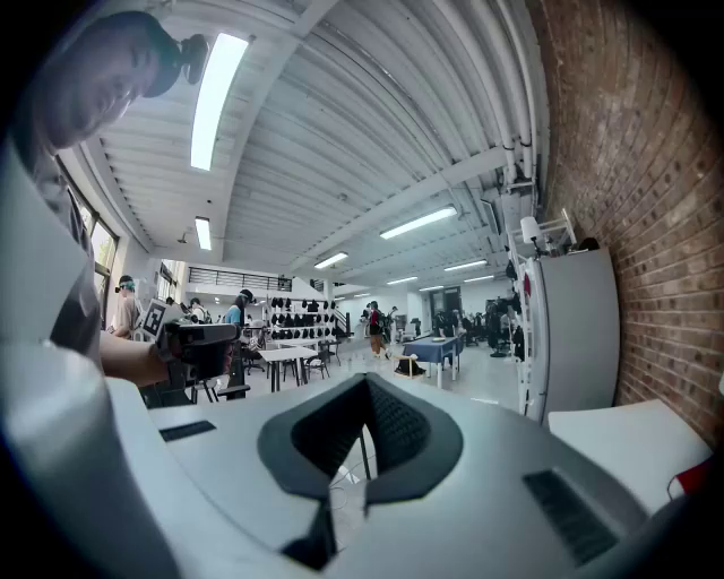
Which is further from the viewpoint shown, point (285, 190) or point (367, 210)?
point (367, 210)

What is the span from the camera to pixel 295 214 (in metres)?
2.636

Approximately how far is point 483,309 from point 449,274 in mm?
1697

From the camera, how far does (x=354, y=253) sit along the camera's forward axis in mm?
4565

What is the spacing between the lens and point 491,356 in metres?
3.635

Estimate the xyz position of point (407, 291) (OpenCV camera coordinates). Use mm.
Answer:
(1350, 77, 5267)

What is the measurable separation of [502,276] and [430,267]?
8.204 ft

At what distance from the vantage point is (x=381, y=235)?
2.731 m

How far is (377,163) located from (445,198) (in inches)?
49.08

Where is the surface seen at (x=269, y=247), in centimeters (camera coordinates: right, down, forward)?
(-230.1, -101.2, 378.8)

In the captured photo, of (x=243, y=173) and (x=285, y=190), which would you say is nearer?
(x=243, y=173)

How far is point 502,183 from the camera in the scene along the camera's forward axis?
1734 millimetres

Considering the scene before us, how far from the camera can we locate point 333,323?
212.77 inches

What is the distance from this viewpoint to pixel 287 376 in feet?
10.637

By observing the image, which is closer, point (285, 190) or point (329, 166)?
point (329, 166)

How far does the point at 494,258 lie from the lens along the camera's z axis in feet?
14.872

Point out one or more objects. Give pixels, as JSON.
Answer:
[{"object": "book", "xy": [692, 475]}]

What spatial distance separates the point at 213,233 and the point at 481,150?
434.2 cm
